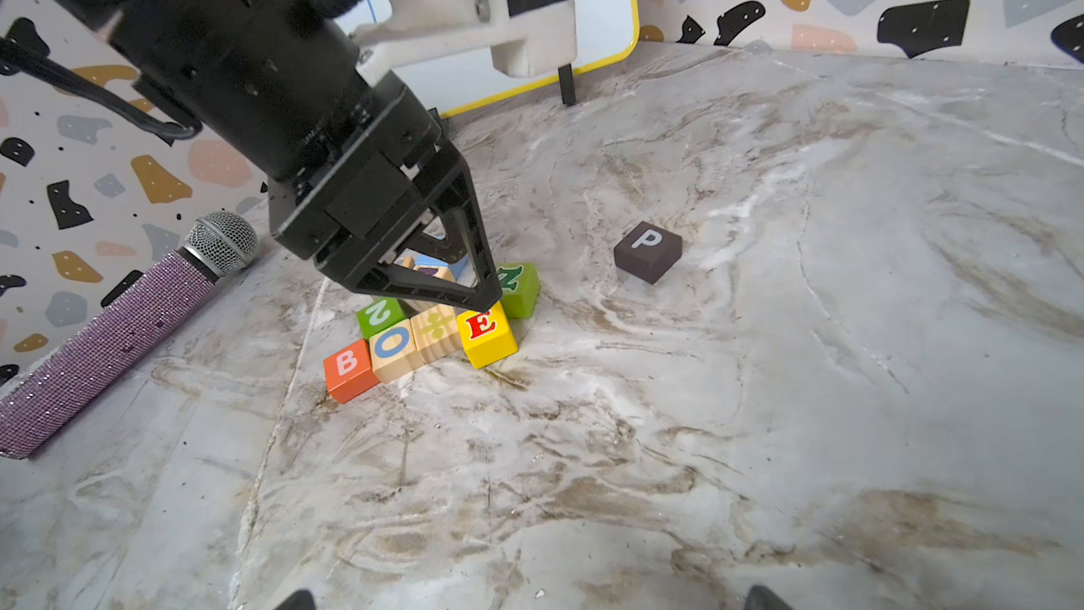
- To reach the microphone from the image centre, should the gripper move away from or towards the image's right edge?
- away from
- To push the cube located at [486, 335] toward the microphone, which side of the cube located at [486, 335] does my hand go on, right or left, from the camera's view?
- right
